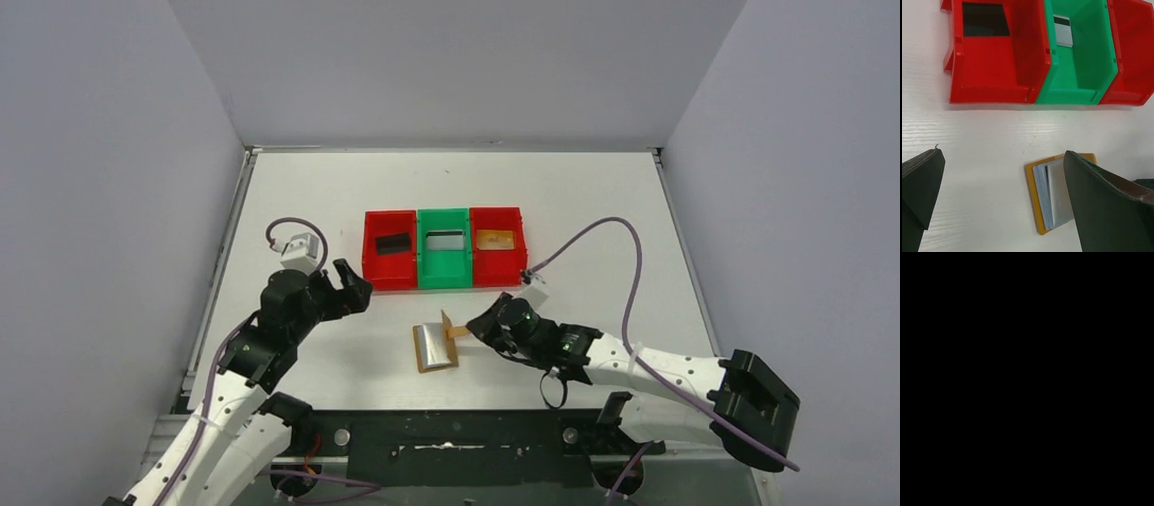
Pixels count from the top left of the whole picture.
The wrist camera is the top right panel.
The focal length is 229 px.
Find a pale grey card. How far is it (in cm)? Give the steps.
Position in the image: (1063, 31)
Endpoints: (1062, 16), (1064, 46)
Apparent span = sqrt((1064 - 1062)**2 + (46 - 16)**2) = 30 px
Physical span ~ 5.4 cm
Depth = focal length * physical span / apparent span = 229 * 5.4 / 30 = 41.2 cm
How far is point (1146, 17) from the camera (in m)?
0.40
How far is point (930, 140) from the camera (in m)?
0.28
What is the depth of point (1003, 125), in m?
0.33
